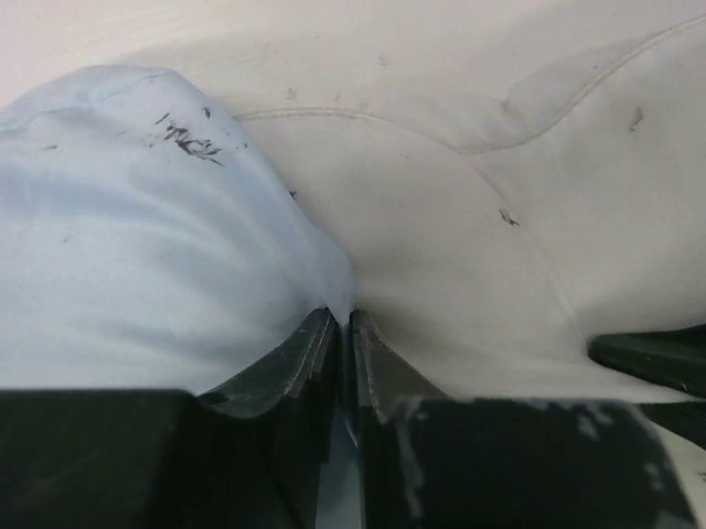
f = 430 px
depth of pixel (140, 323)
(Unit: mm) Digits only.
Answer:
167
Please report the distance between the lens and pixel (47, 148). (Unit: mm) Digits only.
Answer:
194
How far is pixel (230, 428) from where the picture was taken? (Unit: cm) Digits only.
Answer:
3.8
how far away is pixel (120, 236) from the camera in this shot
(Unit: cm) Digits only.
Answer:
17.7
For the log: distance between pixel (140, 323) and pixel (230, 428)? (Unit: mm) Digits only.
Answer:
149
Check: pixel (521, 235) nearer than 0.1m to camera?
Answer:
nope
